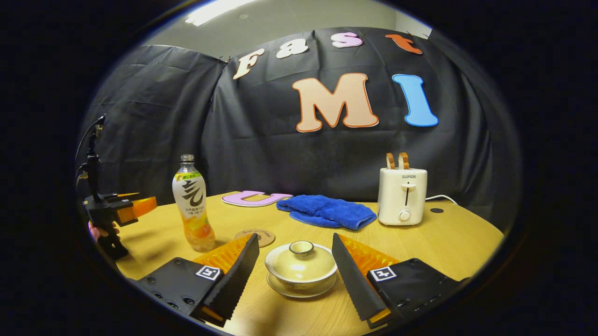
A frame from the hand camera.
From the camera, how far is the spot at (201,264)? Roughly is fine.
7 centimetres
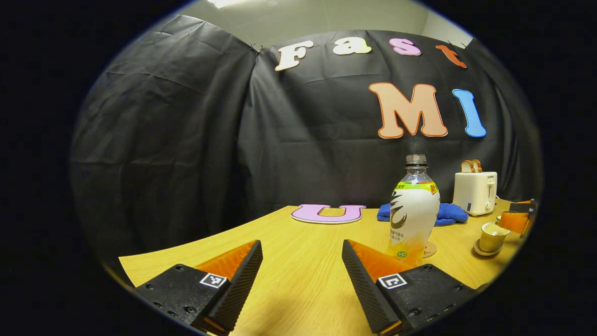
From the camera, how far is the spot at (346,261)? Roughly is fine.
12 centimetres
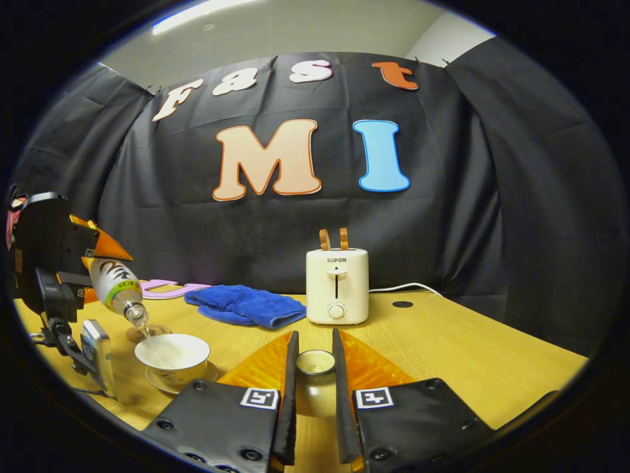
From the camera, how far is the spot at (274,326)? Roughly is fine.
39 centimetres
